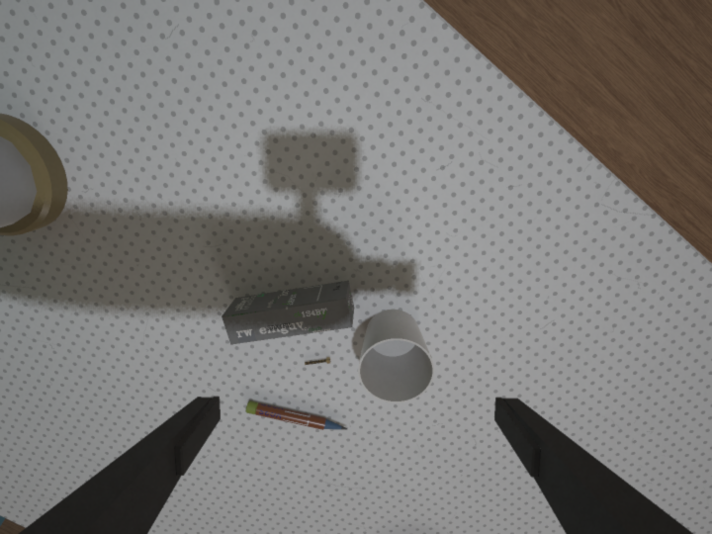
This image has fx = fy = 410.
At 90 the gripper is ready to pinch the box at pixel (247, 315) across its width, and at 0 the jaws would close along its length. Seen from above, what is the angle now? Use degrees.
10
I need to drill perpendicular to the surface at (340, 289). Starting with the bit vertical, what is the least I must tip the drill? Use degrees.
90
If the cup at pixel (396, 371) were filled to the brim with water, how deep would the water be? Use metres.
0.054
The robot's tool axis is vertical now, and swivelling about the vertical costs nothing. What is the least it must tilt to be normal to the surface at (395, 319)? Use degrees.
84
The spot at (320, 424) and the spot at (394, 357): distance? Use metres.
0.096
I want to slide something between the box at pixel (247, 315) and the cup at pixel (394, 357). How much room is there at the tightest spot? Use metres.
0.015
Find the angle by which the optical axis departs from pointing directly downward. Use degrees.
21
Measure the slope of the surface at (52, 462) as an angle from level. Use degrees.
0
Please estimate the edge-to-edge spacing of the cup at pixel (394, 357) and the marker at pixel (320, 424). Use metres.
0.084
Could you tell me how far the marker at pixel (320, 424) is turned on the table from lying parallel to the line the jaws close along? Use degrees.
14
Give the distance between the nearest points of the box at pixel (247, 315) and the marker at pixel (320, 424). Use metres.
0.079
